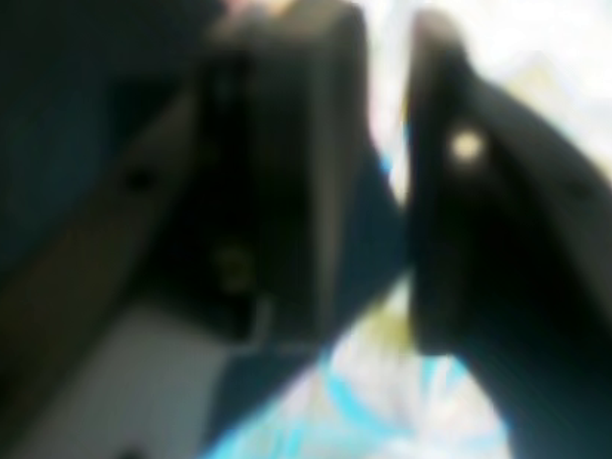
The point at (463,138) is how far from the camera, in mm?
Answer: 92 millimeters
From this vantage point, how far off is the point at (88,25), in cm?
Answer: 17.9 centimeters
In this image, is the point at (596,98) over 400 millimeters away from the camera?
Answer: no
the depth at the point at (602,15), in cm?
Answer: 18.9 centimeters
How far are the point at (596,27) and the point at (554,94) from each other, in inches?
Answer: 0.8 inches
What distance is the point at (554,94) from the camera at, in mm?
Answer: 193 millimeters
